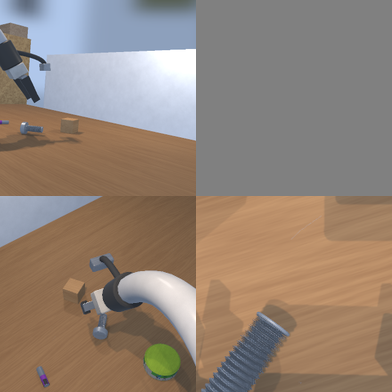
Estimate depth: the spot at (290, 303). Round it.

8 inches

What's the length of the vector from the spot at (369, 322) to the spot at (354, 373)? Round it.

1 inch

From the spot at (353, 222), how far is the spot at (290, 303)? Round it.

2 inches

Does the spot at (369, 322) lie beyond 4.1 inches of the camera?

yes

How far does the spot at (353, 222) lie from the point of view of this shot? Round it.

8 inches

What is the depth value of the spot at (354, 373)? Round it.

8 inches

